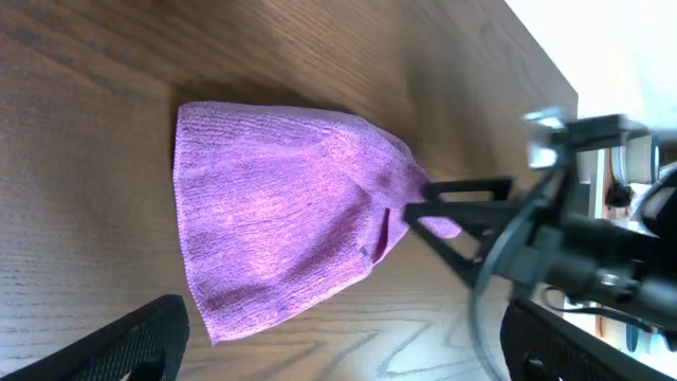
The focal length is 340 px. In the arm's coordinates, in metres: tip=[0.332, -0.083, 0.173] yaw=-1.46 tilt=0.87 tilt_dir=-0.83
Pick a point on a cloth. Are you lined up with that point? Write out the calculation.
Cloth: at (299, 180)
Spot straight below the gripper: (150, 241)
Gap right in the image ≈ 0.111 m
Gap up in the image ≈ 0.045 m
Image right, in the arm's axes = (cos(yaw), sin(yaw)) = (cos(-1.46), sin(-1.46)) = (0.111, -0.994)
Image up, in the arm's axes = (-sin(yaw), cos(yaw)) = (0.994, 0.111)
Move = gap right · image right + gap up · image up = 0.111 · (0.111, -0.994) + 0.045 · (0.994, 0.111) = (0.057, -0.105) m
New position = tip + move = (0.332, -0.083) + (0.057, -0.105) = (0.389, -0.188) m
Distance to move = √(0.057² + (-0.105)²) = 0.119 m
Lined up (within 0.02 m)? 0.119 ≥ 0.02, so no
